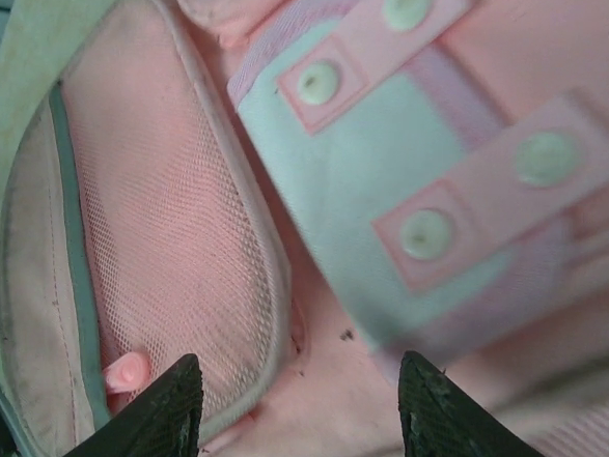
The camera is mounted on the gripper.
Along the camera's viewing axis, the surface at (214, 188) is 151 mm out.
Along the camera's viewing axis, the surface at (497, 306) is 103 mm out.
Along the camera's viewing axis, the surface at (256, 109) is 145 mm out.
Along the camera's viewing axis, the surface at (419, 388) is 81 mm out.
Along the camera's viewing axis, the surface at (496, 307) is 103 mm out.
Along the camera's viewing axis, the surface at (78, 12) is 412 mm out.
